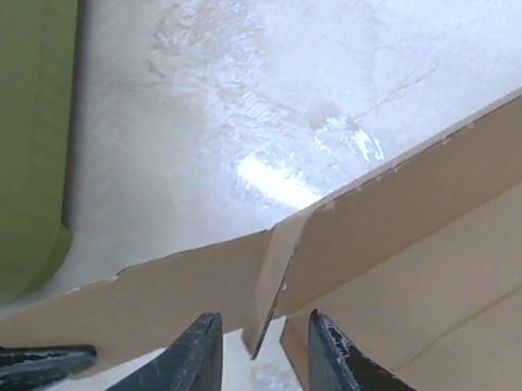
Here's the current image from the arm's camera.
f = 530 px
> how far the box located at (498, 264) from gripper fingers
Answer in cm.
approximately 18.0 centimeters
